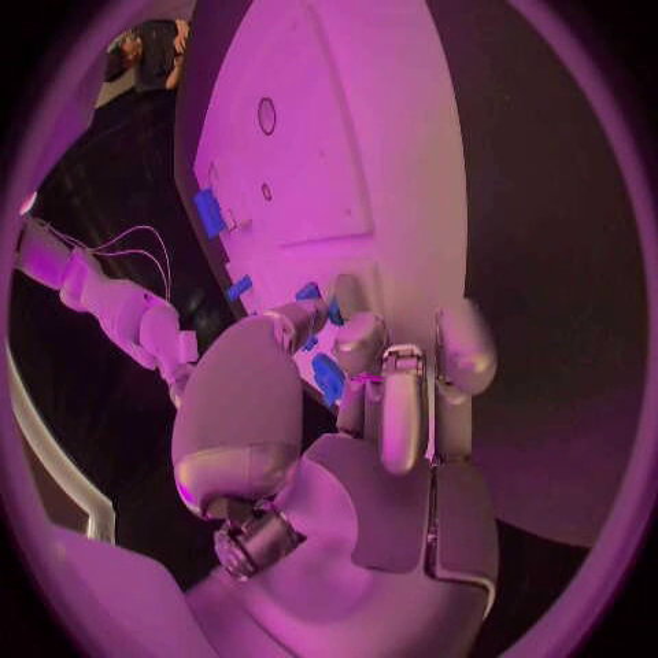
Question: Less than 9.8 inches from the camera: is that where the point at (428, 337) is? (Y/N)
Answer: Y.

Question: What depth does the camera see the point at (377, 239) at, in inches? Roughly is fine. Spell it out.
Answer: Four inches.

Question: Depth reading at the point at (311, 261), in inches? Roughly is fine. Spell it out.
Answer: Six inches.

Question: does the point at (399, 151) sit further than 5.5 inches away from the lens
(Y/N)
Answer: N.

